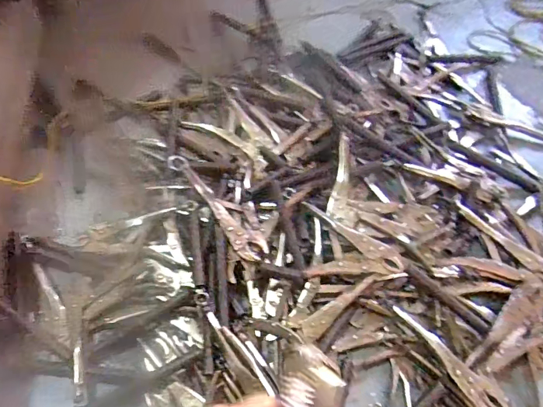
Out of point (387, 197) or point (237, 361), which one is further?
point (387, 197)

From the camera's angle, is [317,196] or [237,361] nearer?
[237,361]

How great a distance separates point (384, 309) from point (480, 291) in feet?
0.557

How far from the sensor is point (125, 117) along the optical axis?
0.945 meters

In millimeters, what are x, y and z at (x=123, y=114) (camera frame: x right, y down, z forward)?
(-331, -199, 942)

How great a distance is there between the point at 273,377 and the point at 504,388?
0.357m

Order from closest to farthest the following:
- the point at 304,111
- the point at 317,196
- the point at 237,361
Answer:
the point at 237,361 → the point at 317,196 → the point at 304,111

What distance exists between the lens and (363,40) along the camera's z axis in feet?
3.790

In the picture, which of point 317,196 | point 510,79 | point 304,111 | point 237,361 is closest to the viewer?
point 237,361

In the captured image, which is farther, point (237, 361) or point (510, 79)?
point (510, 79)

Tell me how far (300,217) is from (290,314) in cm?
17.5

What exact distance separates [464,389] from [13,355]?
28.49 inches

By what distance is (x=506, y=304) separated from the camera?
2.517 feet

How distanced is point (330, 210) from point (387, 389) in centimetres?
31.5

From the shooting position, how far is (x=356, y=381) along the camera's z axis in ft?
2.386

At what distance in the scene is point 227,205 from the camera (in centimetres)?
79.3

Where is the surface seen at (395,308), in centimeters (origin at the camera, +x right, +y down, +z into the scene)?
(20.4, 17.7, 75.5)

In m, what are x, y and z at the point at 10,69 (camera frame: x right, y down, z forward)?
(-0.525, -0.270, 0.823)

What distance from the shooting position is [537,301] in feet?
2.562

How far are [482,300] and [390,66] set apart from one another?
1.882 feet

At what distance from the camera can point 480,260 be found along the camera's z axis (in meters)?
0.800

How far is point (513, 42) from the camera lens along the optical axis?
3.972 ft

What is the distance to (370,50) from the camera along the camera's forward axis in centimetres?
112.3
